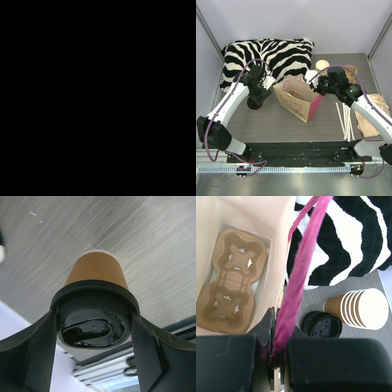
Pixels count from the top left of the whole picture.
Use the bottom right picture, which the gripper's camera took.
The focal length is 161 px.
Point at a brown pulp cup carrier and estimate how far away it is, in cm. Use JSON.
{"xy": [230, 281], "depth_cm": 31.0}
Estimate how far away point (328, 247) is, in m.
0.343
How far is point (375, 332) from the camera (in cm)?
53.2
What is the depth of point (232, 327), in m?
0.298
